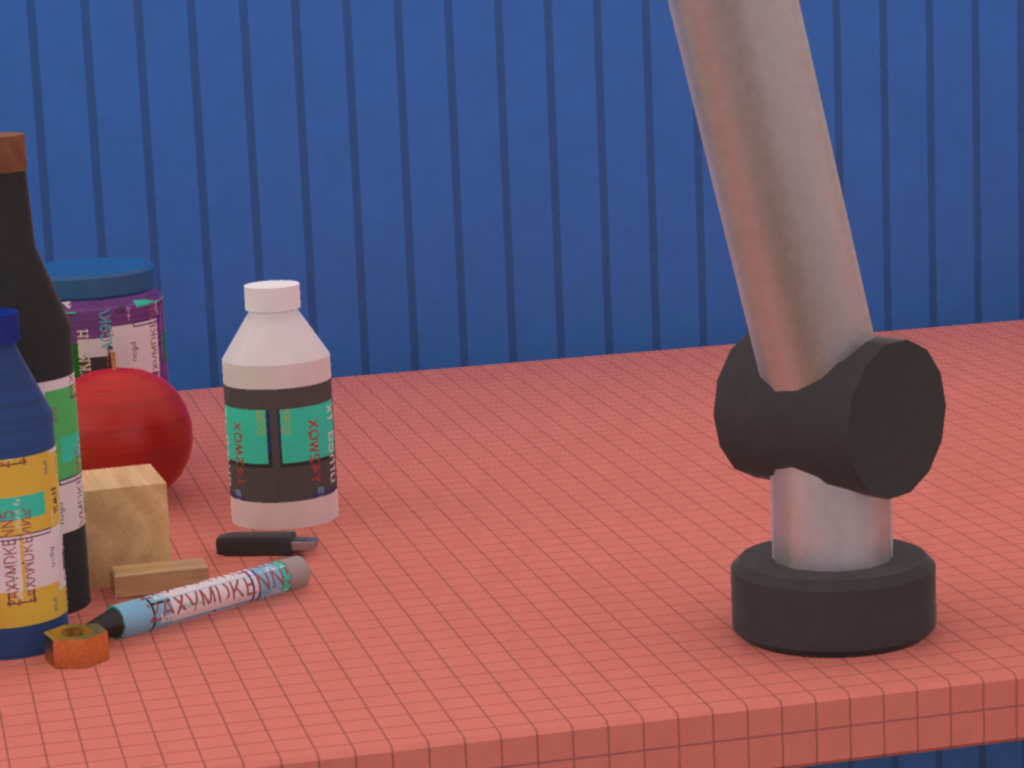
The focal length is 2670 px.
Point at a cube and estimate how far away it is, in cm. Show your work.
Position in the image: (124, 519)
Endpoints: (86, 528), (168, 522)
Span in pixels = √((168 - 86)² + (528 - 522)²) = 82 px
True span ≈ 4.1 cm
Distance from the camera = focal length × true span / span in pixels = 2670 × 4.1 / 82 = 133.5 cm
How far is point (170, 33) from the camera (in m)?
1.89
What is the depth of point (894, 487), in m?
1.16
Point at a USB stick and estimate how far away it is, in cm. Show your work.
Position in the image: (263, 543)
Endpoints: (216, 544), (318, 542)
Span in pixels = √((318 - 216)² + (544 - 542)²) = 102 px
True span ≈ 5.4 cm
Distance from the camera = focal length × true span / span in pixels = 2670 × 5.4 / 102 = 141.4 cm
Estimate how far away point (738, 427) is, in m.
1.18
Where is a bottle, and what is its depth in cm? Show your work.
Position in the image: (279, 415)
Endpoints: (271, 281), (286, 528)
Span in pixels = √((286 - 271)² + (528 - 281)²) = 247 px
True span ≈ 13.3 cm
Distance from the camera = focal length × true span / span in pixels = 2670 × 13.3 / 247 = 143.8 cm
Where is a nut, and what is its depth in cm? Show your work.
Position in the image: (76, 646)
Endpoints: (44, 648), (107, 643)
Span in pixels = √((107 - 44)² + (648 - 643)²) = 63 px
True span ≈ 2.8 cm
Distance from the camera = focal length × true span / span in pixels = 2670 × 2.8 / 63 = 118.7 cm
